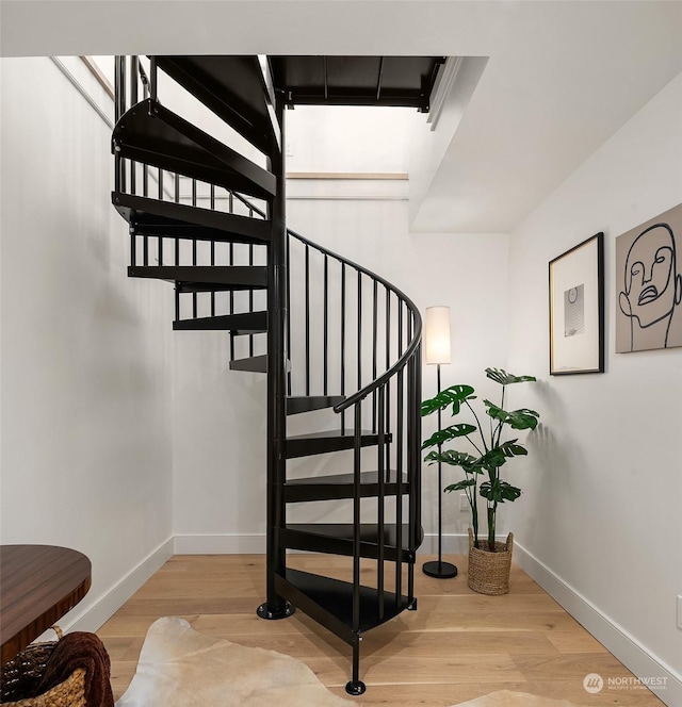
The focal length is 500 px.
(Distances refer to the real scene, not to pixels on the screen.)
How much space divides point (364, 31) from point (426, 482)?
9.58 feet

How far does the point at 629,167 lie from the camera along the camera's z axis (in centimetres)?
224

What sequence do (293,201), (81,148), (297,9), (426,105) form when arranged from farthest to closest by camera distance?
(293,201)
(426,105)
(81,148)
(297,9)

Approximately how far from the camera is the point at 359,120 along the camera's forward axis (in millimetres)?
3863

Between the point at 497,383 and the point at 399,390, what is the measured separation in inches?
65.8

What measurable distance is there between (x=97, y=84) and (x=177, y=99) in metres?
1.31

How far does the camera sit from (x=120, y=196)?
221 centimetres

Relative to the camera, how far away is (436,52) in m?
1.76

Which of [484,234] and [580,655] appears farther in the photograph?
[484,234]

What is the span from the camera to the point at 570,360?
2.74 meters

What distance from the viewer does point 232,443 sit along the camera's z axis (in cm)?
366

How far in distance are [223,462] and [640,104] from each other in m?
3.21

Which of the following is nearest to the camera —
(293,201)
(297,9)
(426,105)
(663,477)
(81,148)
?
(297,9)

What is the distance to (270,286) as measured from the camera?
2.66 m

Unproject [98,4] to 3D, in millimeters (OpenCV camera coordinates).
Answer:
(-721, -1038, 1491)

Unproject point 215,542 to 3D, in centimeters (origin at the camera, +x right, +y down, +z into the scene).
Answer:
(-91, 137, 363)

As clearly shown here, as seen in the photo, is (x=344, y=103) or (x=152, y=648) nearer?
(x=152, y=648)

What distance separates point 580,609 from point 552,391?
1.17m

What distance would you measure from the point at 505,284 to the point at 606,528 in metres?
1.92

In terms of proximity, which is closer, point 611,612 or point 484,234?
point 611,612

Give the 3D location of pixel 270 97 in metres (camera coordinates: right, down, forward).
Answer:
(-0.37, -1.35, 2.65)

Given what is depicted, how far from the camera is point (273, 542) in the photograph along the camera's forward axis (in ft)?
8.63

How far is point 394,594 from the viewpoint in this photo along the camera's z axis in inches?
102
